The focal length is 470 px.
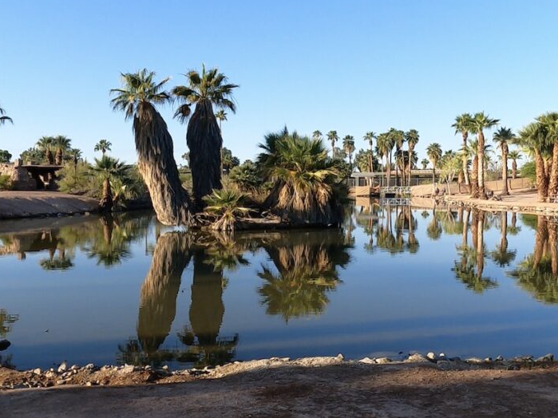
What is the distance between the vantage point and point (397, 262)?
18.8 m

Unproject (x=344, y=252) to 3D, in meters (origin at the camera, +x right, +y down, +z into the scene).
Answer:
(2.87, 1.94, 21.22)

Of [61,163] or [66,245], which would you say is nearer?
[66,245]

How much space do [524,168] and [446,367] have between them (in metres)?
72.8

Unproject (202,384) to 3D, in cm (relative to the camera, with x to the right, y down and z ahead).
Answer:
(-101, 230, 611)

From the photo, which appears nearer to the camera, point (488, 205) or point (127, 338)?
point (127, 338)

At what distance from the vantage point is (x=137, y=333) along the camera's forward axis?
9372 millimetres

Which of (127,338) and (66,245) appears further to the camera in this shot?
(66,245)

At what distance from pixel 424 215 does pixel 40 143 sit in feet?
200

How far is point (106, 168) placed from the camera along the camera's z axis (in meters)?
44.7

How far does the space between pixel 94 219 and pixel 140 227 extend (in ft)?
29.3

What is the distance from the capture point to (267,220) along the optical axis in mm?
29735

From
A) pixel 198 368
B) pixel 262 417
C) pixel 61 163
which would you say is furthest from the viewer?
pixel 61 163

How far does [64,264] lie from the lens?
17618 mm

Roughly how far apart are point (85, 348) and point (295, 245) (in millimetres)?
15685

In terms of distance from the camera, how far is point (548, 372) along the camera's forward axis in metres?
6.47

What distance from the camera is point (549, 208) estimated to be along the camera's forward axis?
44763 millimetres

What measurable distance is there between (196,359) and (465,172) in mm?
73504

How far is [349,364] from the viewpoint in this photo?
7192 millimetres

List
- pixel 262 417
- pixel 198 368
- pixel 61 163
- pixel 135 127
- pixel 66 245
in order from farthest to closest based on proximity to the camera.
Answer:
pixel 61 163, pixel 135 127, pixel 66 245, pixel 198 368, pixel 262 417

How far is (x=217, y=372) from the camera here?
7127mm

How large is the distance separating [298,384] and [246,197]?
25371 millimetres

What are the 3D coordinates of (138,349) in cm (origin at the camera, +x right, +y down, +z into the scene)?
(-254, 255, 840)
